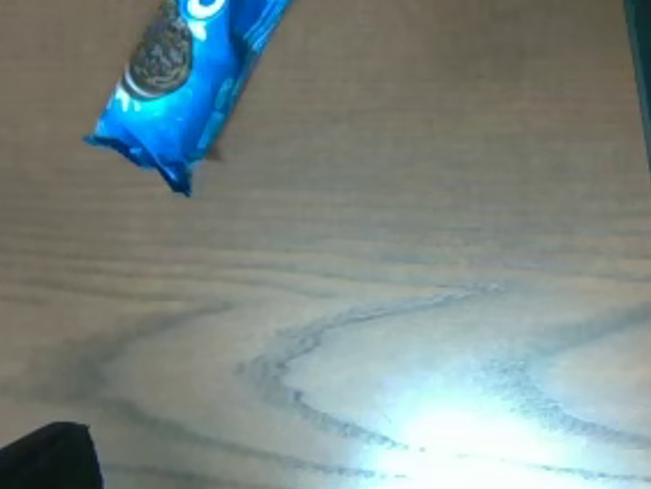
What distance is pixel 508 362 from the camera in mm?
334

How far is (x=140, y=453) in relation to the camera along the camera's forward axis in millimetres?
370

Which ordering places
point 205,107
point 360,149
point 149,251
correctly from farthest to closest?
point 149,251 > point 360,149 > point 205,107

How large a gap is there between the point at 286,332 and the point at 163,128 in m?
0.106

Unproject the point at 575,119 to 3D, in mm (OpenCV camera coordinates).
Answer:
(111, -55, 319)

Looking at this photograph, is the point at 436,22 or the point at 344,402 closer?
the point at 436,22

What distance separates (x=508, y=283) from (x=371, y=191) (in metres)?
0.074

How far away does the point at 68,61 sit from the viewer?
1.184 feet

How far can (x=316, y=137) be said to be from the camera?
342 mm

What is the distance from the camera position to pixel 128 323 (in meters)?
0.366

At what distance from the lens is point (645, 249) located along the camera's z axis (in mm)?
318

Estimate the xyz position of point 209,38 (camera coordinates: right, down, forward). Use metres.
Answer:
(-0.045, -0.083, 0.305)

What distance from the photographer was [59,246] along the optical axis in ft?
1.211

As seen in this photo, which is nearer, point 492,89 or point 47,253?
point 492,89

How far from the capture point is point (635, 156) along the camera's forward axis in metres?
0.315

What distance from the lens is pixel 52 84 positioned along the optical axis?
0.363 metres

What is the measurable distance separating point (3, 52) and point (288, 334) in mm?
185

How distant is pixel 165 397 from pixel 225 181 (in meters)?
0.103

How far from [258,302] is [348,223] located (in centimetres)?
5.5

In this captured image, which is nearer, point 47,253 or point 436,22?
point 436,22

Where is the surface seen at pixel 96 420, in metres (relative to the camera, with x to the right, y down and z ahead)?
(-0.104, 0.081, 0.373)

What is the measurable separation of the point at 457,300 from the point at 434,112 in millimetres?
85

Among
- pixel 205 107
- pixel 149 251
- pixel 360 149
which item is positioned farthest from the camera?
pixel 149 251
